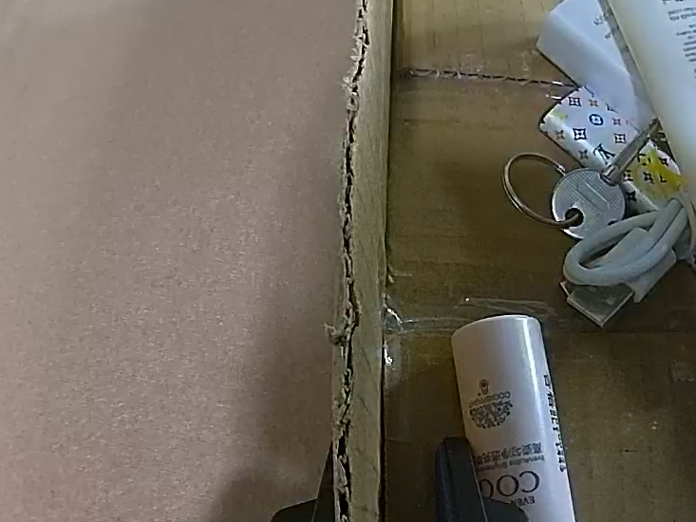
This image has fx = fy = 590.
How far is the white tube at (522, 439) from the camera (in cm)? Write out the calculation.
Physical span ≈ 1.9 cm
Opposite edges: (470, 449), (561, 432)
Span in pixels = √((561 - 470)² + (449 - 432)²) = 93 px
Distance = focal length × physical span / span in pixels = 590 × 1.9 / 93 = 12.1 cm
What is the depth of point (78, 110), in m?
0.171
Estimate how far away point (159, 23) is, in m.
0.188
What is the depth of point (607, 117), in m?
0.160
